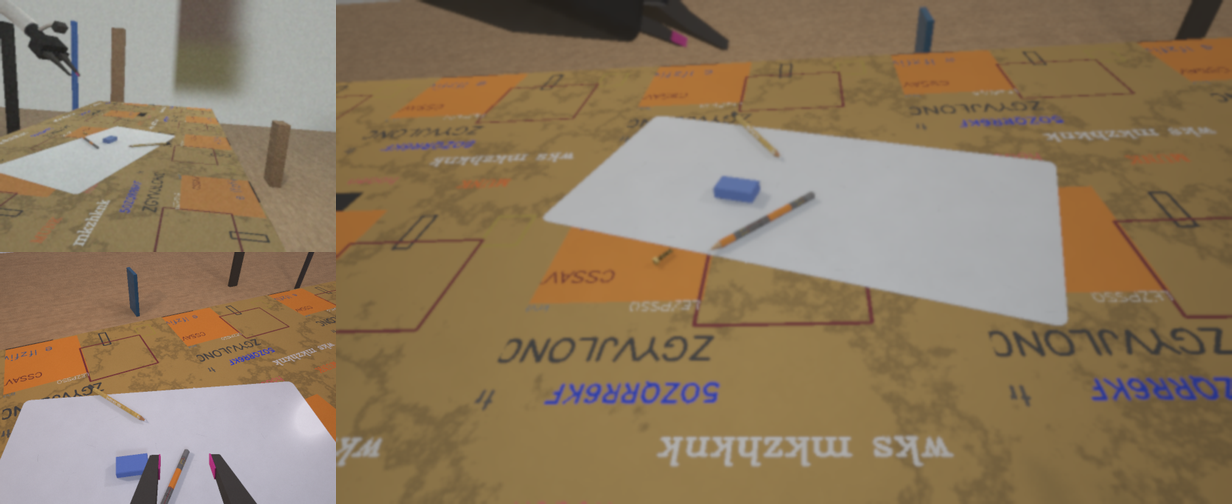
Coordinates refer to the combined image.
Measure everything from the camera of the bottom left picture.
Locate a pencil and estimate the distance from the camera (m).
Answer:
(175, 477), 0.329 m

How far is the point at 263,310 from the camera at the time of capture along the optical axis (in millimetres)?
720

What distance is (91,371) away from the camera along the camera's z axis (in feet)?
1.64

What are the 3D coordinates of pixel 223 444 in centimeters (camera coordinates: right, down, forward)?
(9.0, 10.8, 37.8)

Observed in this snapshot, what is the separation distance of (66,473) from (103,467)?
5.2cm

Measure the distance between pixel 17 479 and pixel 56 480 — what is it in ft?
0.18

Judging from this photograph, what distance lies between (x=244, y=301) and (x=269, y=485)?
598mm

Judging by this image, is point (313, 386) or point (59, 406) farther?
point (313, 386)

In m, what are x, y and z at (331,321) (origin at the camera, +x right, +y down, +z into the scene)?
(0.477, -0.165, 0.683)

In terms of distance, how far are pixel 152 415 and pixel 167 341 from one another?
233mm

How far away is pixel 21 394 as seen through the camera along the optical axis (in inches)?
17.54

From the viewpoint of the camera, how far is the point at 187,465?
35.1 centimetres

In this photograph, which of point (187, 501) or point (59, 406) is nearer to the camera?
point (187, 501)

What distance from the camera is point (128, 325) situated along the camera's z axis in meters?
0.64

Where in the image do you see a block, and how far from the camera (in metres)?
[131, 465], 0.333 metres

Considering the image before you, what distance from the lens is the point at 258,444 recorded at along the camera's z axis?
381mm

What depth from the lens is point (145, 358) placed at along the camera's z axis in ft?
1.76

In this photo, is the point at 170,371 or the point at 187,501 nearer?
the point at 187,501

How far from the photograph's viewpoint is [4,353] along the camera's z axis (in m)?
0.54
